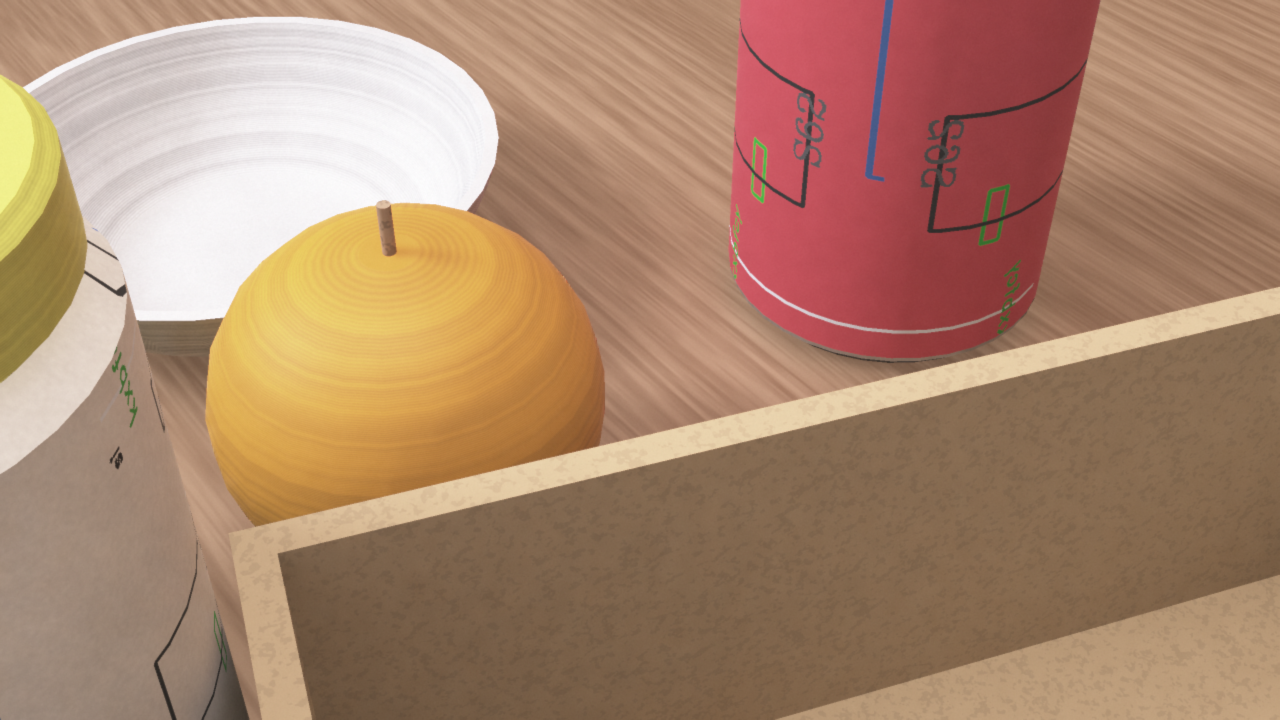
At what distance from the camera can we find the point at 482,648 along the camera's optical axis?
0.233 meters

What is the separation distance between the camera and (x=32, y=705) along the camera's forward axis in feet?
0.524

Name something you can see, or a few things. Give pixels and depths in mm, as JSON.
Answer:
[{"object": "bowl", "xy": [254, 149], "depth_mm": 400}]

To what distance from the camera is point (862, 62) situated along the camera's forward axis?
0.296 meters

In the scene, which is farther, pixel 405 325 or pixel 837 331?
pixel 837 331

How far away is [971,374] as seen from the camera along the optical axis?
234mm

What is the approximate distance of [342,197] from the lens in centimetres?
39.0

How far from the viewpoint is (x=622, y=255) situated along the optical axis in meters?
0.379

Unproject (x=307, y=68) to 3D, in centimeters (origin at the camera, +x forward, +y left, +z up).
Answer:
(40.2, 8.7, 7.6)

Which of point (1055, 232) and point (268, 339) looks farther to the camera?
point (1055, 232)

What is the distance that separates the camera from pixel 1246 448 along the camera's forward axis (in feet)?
0.873

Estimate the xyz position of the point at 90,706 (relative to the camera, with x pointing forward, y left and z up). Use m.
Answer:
(0.166, 0.060, -0.038)

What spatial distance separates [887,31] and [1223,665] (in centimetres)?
13.3

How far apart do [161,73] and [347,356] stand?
17.5cm

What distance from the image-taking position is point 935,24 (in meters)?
0.287

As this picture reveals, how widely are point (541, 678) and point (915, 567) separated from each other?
65 millimetres

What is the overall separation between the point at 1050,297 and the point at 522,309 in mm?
155

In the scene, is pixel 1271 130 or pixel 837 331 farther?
pixel 1271 130
